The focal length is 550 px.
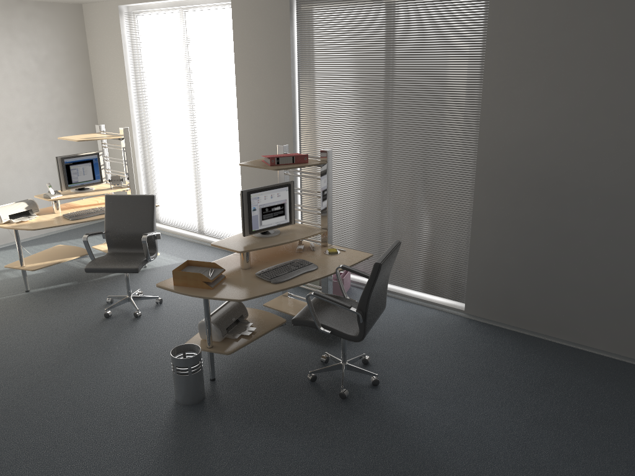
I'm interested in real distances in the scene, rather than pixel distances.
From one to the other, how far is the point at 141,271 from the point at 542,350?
426cm

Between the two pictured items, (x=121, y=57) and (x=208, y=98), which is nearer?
(x=208, y=98)

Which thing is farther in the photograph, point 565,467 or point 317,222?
point 317,222

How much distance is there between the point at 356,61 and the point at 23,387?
3910 millimetres

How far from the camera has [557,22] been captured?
400cm

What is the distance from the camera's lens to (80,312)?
525cm

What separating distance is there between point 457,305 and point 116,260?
319 centimetres

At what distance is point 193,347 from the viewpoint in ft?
12.8

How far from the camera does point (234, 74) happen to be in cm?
614

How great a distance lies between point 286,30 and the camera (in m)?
5.46

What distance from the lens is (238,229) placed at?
6758 millimetres

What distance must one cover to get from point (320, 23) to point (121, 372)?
11.8 feet

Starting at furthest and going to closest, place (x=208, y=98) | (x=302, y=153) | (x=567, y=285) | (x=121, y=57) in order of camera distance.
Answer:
(x=121, y=57)
(x=208, y=98)
(x=302, y=153)
(x=567, y=285)

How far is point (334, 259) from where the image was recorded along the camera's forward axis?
14.6 feet

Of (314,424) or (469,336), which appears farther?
(469,336)

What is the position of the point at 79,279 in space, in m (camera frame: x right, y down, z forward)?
(-2.62, 0.45, 6.03)

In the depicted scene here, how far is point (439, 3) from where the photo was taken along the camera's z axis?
4.55 metres

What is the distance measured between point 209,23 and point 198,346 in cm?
406

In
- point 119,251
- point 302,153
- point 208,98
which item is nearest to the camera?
point 119,251

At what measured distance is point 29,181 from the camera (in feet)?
23.7

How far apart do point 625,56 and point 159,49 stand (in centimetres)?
530

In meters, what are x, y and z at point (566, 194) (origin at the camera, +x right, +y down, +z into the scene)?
(1.93, -0.34, 4.27)

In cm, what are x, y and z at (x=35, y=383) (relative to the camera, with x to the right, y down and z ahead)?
(-211, 108, 410)
